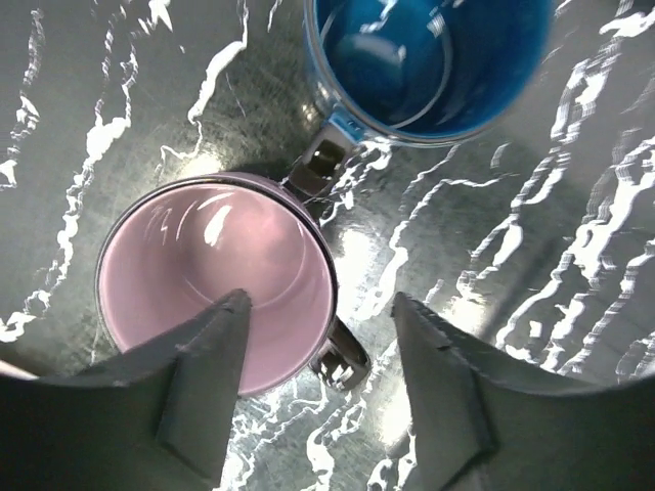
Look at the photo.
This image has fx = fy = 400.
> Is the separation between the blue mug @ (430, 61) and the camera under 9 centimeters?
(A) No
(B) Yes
A
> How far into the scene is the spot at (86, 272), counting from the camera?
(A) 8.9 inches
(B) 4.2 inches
A
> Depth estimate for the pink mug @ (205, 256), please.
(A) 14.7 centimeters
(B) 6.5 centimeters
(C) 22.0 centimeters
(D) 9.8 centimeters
C
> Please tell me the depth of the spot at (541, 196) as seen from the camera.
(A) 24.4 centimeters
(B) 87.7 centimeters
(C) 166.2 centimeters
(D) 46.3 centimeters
A
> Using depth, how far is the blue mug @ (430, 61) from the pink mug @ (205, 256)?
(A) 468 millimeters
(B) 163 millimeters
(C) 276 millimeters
B
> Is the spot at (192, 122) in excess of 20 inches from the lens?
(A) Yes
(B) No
B
